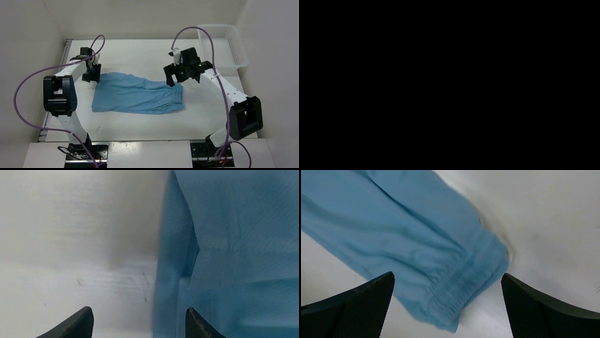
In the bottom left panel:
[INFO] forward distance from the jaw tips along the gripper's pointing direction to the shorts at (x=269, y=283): 1.8 centimetres
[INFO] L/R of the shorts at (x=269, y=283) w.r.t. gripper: right
